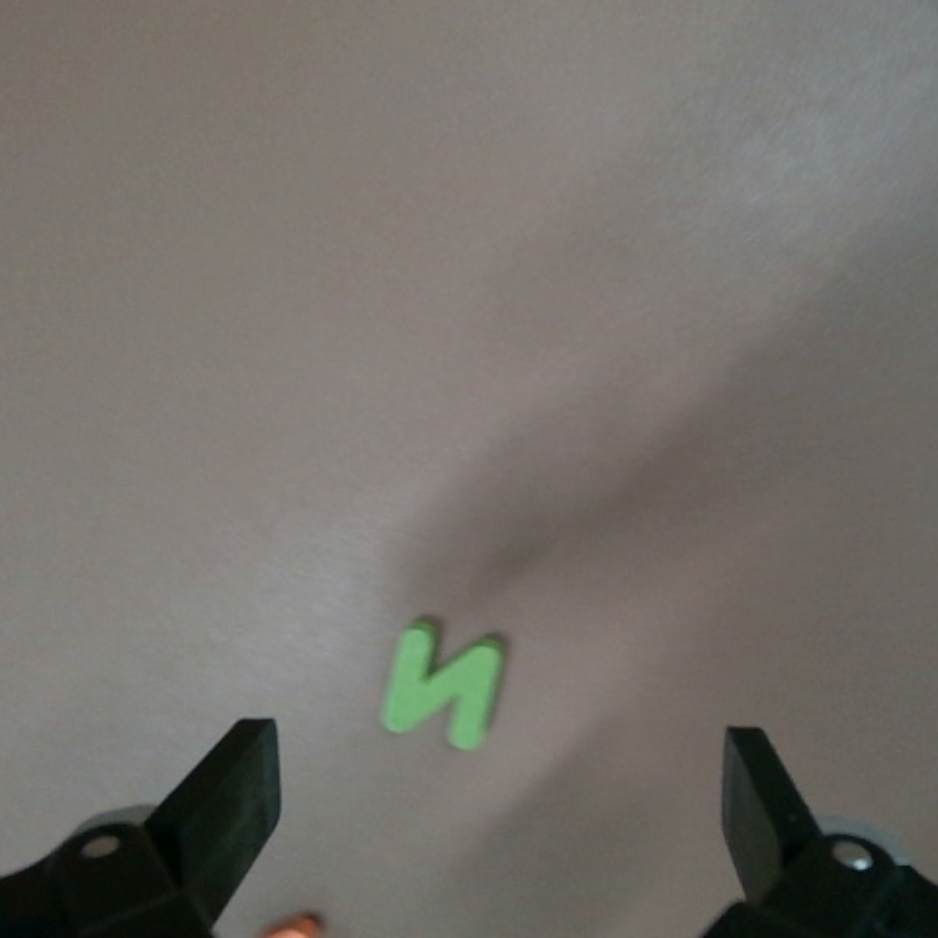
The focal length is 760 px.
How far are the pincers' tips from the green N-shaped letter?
The gap is 6.4 cm.
